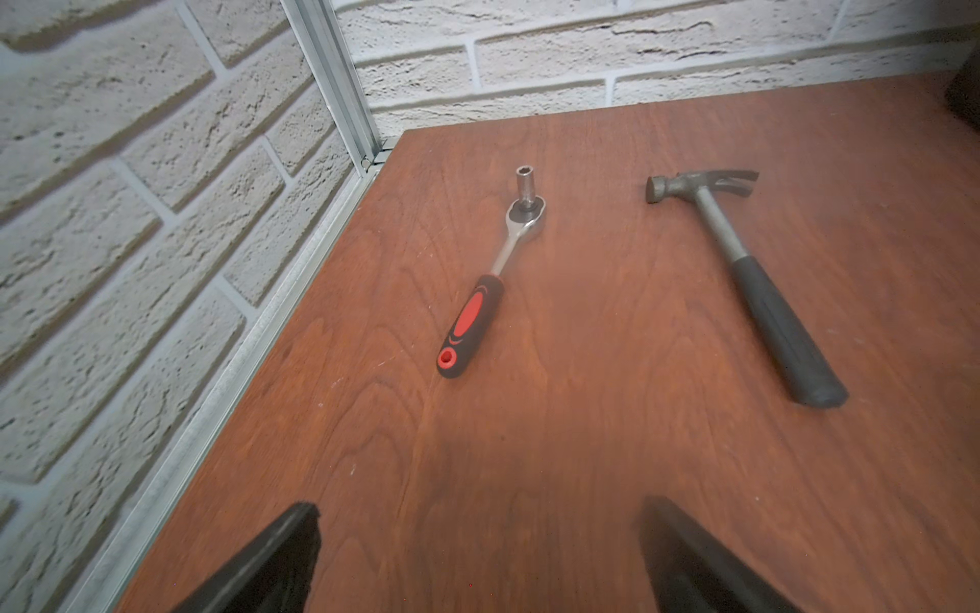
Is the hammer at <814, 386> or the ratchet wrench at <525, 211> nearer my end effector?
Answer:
My pick is the hammer.
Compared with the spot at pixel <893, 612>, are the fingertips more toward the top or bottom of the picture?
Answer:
The fingertips are closer to the top edge than the spot at pixel <893, 612>.
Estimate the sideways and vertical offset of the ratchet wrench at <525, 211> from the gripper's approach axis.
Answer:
It's 3.2 cm right and 3.6 cm up in the gripper's frame.
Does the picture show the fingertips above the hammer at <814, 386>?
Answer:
No.
